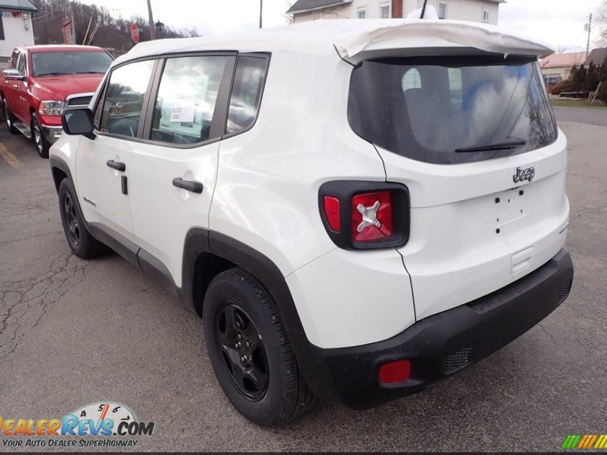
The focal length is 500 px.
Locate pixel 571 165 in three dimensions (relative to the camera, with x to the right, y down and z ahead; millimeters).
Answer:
(4702, -1085, 8769)

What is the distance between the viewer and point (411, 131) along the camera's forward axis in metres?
1.99

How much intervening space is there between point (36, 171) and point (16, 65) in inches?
143

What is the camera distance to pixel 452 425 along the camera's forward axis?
2509 millimetres

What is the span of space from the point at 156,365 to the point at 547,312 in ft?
7.31

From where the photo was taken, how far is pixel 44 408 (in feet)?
8.84

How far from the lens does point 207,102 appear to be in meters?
2.66

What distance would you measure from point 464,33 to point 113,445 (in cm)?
250

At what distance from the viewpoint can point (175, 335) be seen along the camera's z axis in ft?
11.2

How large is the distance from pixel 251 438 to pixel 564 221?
6.49 feet

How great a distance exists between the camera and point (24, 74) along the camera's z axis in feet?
32.8

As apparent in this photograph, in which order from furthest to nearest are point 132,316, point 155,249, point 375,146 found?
point 132,316, point 155,249, point 375,146

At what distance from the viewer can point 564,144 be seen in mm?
2680

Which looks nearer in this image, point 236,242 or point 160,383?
point 236,242

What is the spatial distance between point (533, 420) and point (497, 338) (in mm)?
648

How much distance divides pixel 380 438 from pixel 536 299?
1.01 meters

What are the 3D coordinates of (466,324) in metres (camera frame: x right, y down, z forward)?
(0.67, 0.40, 2.06)

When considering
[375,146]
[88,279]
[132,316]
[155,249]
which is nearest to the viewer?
[375,146]

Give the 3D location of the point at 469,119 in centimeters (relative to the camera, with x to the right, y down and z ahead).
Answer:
(71, -47, 215)

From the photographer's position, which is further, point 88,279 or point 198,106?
point 88,279

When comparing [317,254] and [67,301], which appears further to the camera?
[67,301]

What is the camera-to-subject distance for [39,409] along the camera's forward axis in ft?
8.83

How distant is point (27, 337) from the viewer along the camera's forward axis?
3433 mm
